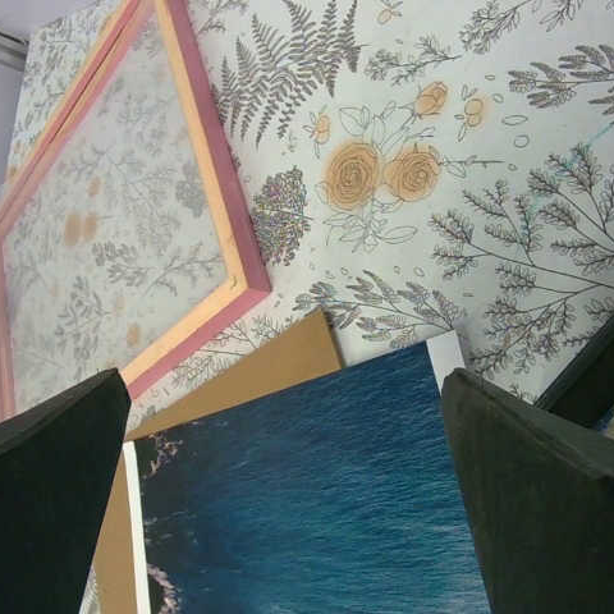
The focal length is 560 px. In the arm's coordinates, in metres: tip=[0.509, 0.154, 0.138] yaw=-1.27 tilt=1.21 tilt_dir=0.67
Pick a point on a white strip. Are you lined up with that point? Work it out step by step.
White strip: at (131, 486)
Spot straight below the gripper: (493, 392)
Offset right in the image ≈ -0.293 m
Offset up in the image ≈ -0.064 m
Image right, in the arm's axes = (cos(yaw), sin(yaw)) = (cos(-1.27), sin(-1.27)) = (0.296, -0.955)
Image up, in the arm's axes = (-sin(yaw), cos(yaw)) = (0.955, 0.296)
Move = offset right * image right + offset up * image up = -0.293 * (0.296, -0.955) + (-0.064) * (0.955, 0.296) = (-0.148, 0.261) m
Goal = tip + move = (0.509, 0.154) + (-0.148, 0.261) = (0.361, 0.415) m
Length of the move = sqrt((-0.148)^2 + 0.261^2) = 0.300 m
Lined up (within 0.02 m)? 0.300 >= 0.02, so no
